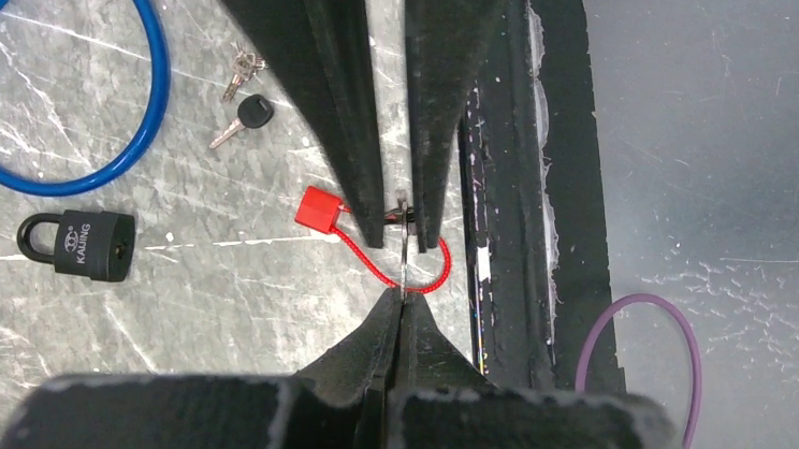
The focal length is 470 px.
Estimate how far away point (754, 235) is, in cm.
42.1
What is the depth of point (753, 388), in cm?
41.6
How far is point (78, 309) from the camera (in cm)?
39.2
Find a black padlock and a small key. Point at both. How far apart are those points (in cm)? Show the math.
Black padlock: at (97, 234), depth ≈ 36.8 cm
Small key: at (255, 109), depth ≈ 40.1 cm
Offset across the image ≈ 15.9 cm
Depth offset = 40.1 - 36.8 = 3.3 cm
Distance = sqrt(offset across the image^2 + depth offset^2) = sqrt(15.9^2 + 3.3^2) = 16.2 cm
